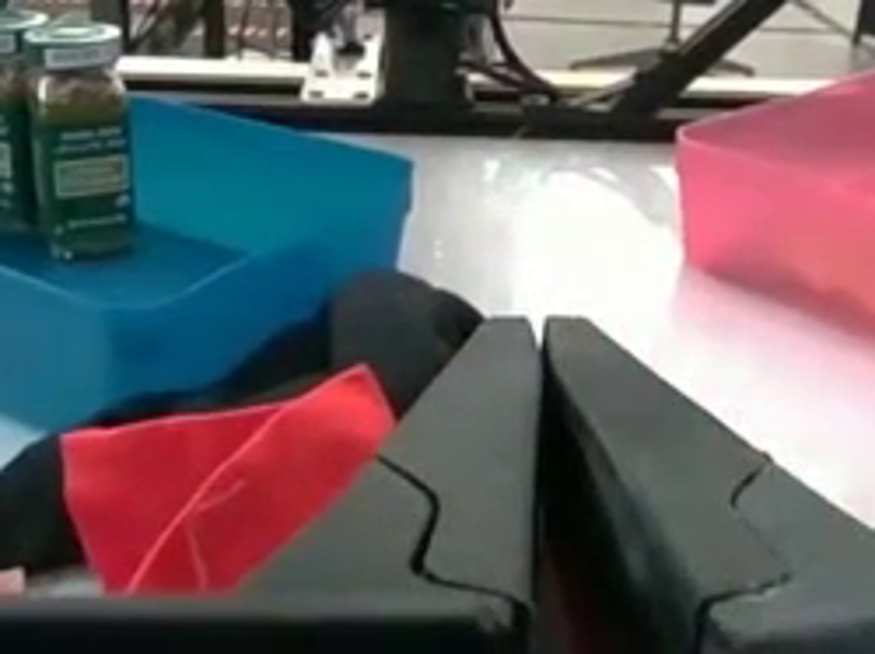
Input: Rotating the image by a half turn, which half holds the blue tray @ <274, 208>, left or right?
Output: right
Input: After the wrist spins the camera 360 degrees about its viewing axis, where does the green-lidded spice jar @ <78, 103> appear, left or right?
Output: left
